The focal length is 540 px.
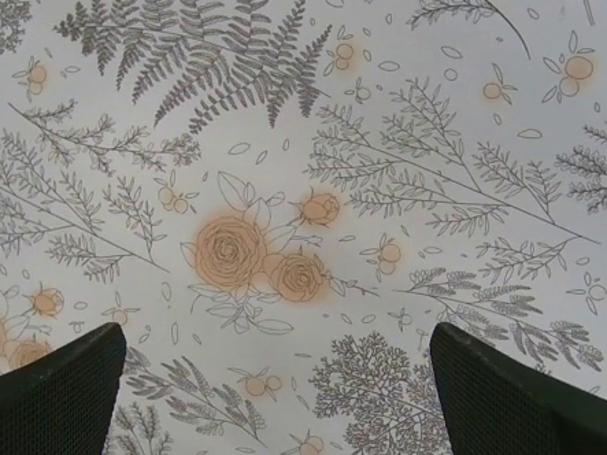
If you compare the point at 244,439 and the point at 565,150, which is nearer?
the point at 565,150

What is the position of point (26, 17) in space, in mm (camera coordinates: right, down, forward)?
(-161, -122, 312)

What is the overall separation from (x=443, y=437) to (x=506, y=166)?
5.84 inches

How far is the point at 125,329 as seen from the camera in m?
0.308

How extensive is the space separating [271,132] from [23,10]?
0.538ft

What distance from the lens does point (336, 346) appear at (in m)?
0.295

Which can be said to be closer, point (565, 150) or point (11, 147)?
point (565, 150)

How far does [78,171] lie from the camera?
1.018ft

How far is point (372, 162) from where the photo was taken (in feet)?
0.955

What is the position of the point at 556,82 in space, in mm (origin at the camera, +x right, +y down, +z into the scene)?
(127, -72, 280)

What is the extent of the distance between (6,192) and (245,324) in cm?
16.5

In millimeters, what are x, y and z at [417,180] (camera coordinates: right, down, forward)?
(60, -24, 288)

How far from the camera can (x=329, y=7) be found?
0.959 ft

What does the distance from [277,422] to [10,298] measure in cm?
17.8

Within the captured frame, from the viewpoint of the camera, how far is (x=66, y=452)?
104mm

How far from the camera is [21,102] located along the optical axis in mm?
314

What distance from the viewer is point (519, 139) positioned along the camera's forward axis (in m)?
0.282

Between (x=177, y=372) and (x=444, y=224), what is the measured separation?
0.562 ft

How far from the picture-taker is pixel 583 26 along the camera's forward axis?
0.912 feet

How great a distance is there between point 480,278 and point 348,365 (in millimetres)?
84
